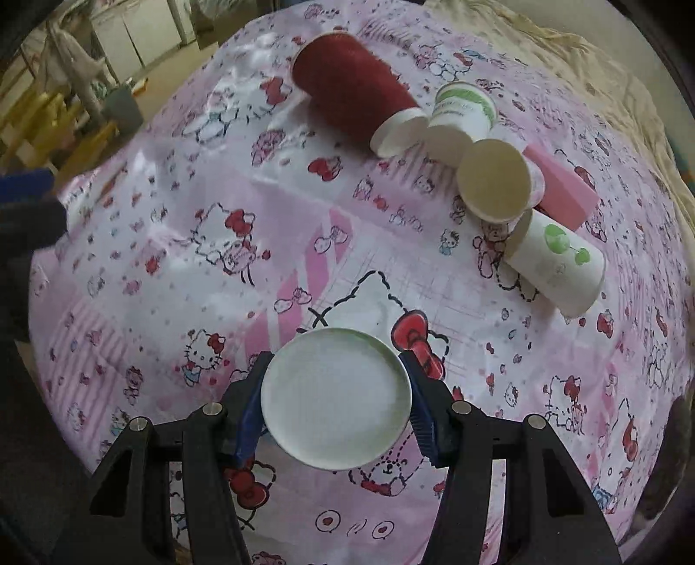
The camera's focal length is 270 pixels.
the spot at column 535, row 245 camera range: 15.5 cm
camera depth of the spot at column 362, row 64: 17.0 cm
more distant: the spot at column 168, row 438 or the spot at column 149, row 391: The spot at column 149, row 391
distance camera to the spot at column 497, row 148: 15.7 cm
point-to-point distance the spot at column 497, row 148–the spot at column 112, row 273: 31.6 cm
